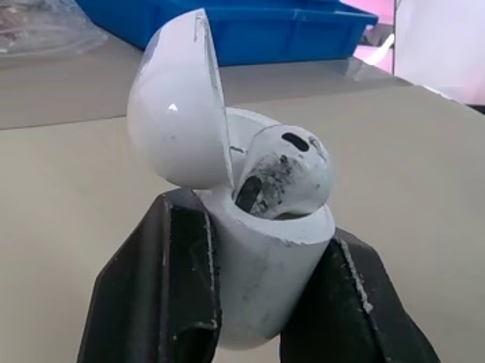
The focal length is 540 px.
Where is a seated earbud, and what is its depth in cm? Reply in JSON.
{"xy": [289, 168], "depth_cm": 7.5}
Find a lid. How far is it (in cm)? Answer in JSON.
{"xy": [176, 103], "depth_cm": 6.3}
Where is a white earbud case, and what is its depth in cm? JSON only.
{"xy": [247, 255], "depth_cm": 7.2}
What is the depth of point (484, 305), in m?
0.283
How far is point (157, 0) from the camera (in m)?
0.465
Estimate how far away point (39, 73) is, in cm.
39.9
